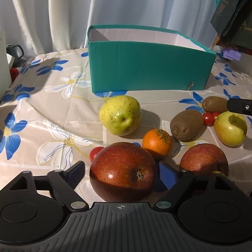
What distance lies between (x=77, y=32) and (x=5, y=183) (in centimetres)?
51.3

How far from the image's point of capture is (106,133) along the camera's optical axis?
225mm

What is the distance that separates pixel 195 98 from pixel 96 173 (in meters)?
0.293

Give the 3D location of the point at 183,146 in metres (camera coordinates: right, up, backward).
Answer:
(0.093, -0.033, -0.218)

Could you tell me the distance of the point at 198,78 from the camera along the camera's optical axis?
306 millimetres

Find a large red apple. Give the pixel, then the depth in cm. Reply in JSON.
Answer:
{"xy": [122, 171], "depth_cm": 11.2}

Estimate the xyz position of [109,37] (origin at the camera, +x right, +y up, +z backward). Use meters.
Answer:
(-0.047, 0.269, -0.380)

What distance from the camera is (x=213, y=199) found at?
2.29 inches

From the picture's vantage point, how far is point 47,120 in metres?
0.228

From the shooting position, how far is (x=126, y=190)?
0.358ft

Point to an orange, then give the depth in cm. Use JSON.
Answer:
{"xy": [156, 142], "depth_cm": 17.8}

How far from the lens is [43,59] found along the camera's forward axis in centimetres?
41.7

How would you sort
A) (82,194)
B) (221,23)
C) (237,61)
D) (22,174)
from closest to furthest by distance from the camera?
(22,174)
(82,194)
(221,23)
(237,61)

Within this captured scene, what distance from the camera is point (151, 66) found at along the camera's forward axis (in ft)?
0.873

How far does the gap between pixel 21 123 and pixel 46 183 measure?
20.7 centimetres

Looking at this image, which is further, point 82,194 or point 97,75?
point 97,75

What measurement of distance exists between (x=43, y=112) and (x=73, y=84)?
98mm

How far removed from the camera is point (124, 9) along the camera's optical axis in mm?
411

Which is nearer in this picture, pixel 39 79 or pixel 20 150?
pixel 20 150
